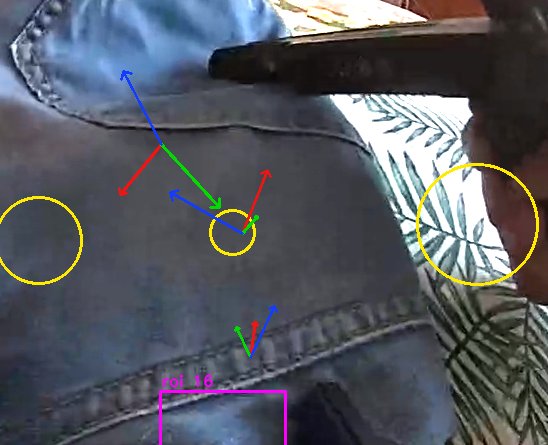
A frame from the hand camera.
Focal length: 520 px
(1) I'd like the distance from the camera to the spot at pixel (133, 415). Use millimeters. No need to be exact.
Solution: About 98mm from the camera.
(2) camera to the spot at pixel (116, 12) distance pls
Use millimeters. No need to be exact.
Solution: About 159mm from the camera.
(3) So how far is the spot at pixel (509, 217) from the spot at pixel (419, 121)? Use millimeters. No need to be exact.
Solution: Estimated: 162mm.
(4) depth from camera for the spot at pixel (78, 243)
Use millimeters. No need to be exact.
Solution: Roughly 114mm.
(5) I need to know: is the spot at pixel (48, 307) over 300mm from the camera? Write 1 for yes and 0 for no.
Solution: 0
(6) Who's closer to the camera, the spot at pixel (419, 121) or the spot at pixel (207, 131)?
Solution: That would be the spot at pixel (207, 131).
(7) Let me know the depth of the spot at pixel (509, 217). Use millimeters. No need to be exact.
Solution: Looks like 151mm.
